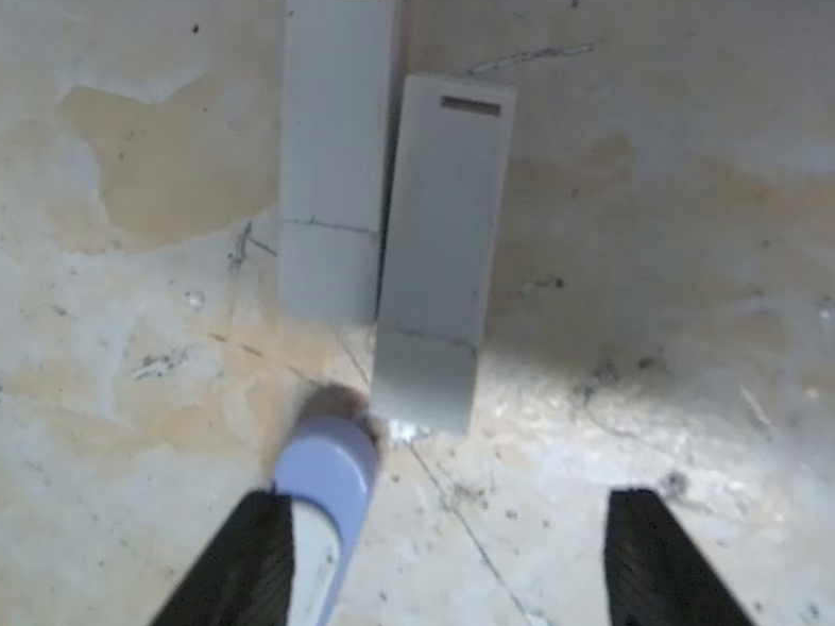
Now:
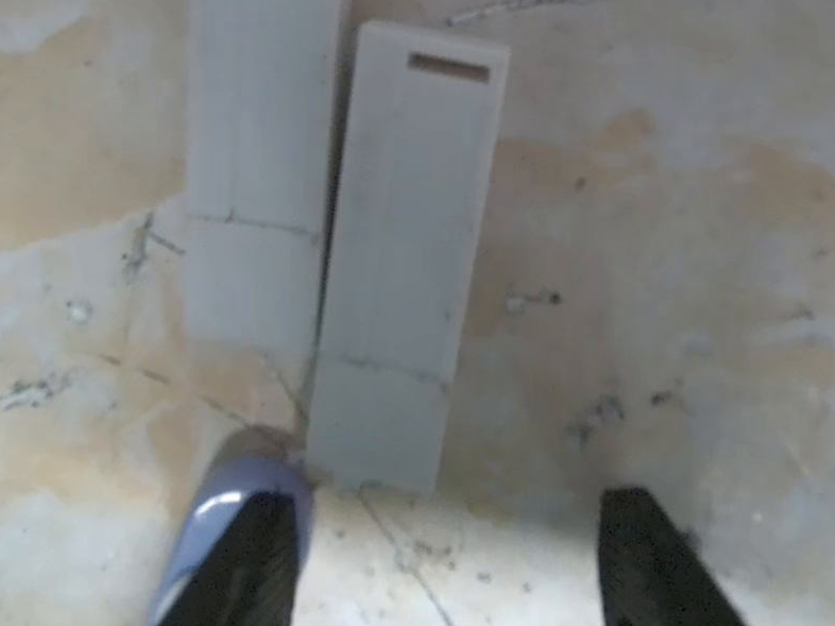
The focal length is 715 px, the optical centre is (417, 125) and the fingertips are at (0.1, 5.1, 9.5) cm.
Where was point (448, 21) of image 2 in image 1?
[471, 72]
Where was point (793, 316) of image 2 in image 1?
[747, 294]
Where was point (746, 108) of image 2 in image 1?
[698, 132]
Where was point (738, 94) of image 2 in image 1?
[692, 120]
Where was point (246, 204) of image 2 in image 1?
[323, 211]
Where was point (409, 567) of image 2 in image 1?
[451, 506]
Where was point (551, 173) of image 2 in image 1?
[552, 185]
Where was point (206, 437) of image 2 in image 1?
[291, 399]
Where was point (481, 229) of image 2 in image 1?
[499, 228]
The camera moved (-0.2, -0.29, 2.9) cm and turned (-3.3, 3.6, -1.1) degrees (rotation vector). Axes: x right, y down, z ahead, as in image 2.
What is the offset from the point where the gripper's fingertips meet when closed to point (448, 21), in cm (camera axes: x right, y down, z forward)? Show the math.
Same point in image 1: (471, 72)
Lens distortion: small
Corrected for the turn = (471, 72) rotated by (3.3, -3.6, 1.1) degrees = (428, 31)
Shift in x = 428 - 448 = -20 px
Pixels from centre = 428 - 417 = 11 px
Depth = (focal length * move right - pixels from centre * move ahead) / shift = (715 * (-0.2) - 11 * 2.9) / (-20) = (-143 - 31.9) / (-20) = -174.9 / (-20) = 8.7 cm
Right of the camera = (x - centre x) * depth / focal length = (448 - 417) * 8.7 / 715 = 0.4 cm
Down from the camera = (y - centre y) * depth / focal length = (21 - 125) * 8.7 / 715 = -1.3 cm
From the fingertips = (right, down, depth) - fingertips = (0.4, -1.3, 8.7) - (0.1, 5.1, 9.5) = (0.3, -6.4, -0.8) cm
Between the fingers? no
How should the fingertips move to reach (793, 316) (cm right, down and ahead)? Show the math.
Same point in image 1: (747, 294)
Lens distortion: small
Corrected for the turn = (747, 294) rotated by (3.3, -3.6, 1.1) degrees = (688, 253)
Shift in x = 688 - 793 = -105 px
Pixels from centre = 688 - 417 = 271 px
Depth = (focal length * move right - pixels from centre * move ahead) / shift = (715 * (-0.2) - 271 * 2.9) / (-105) = (-143 - 785.9) / (-105) = -928.9 / (-105) = 8.8 cm
Right of the camera ~ 4.6 cm
Down from the camera ~ 2.2 cm
From the fingertips = (right, down, depth) - fingertips = (4.6, 2.2, 8.8) - (0.1, 5.1, 9.5) = (4.5, -2.9, -0.7) cm
Between the fingers? no
